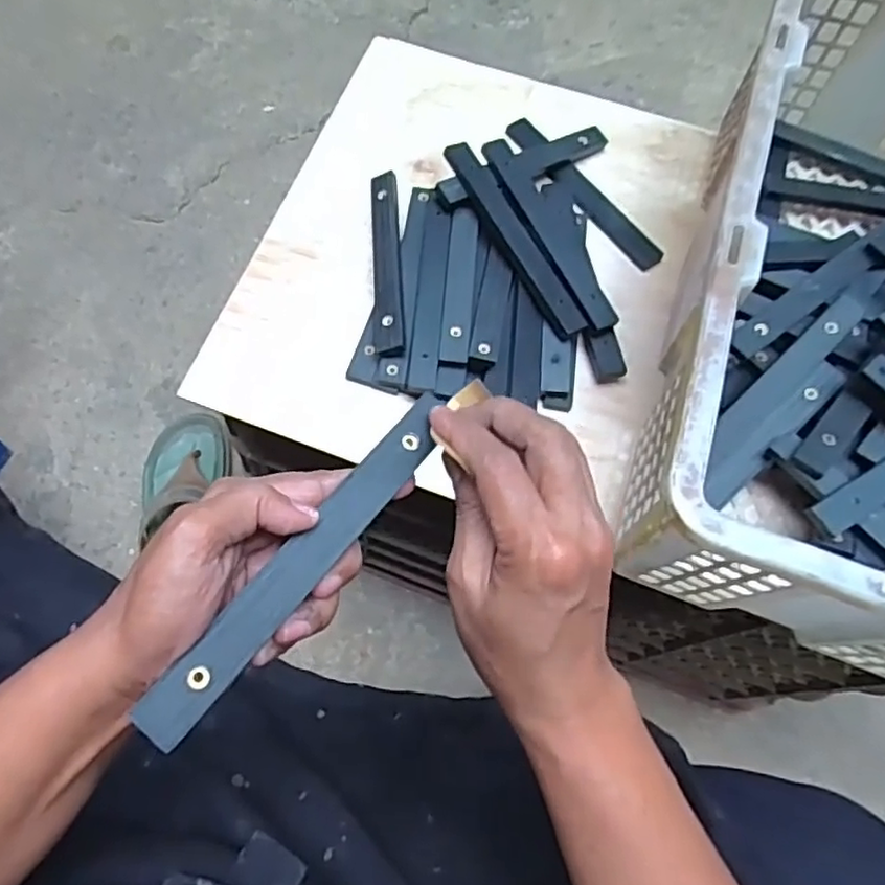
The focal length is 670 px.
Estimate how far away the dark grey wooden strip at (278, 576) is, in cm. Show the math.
Endpoints: (441, 402), (145, 735)
Actual size ≈ 17.9 cm
Size in the image = √((441 − 145)² + (735 − 402)²) = 446 px
Depth = focal length × actual size ÷ size in the image = 670 × 17.9 ÷ 446 = 26.9 cm
